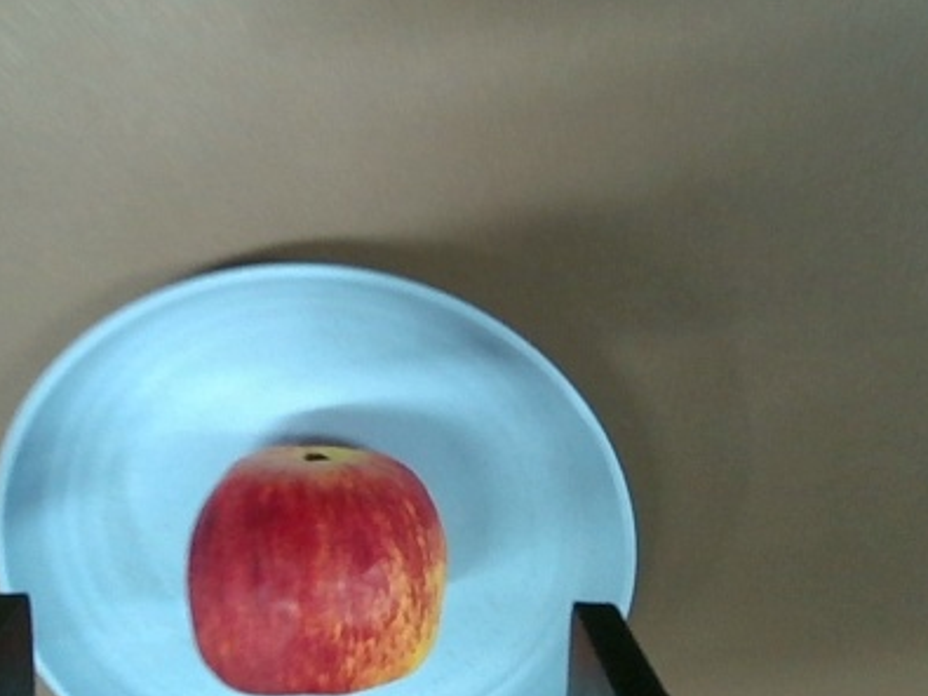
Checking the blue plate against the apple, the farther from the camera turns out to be the blue plate.
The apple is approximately 67 millimeters in width.
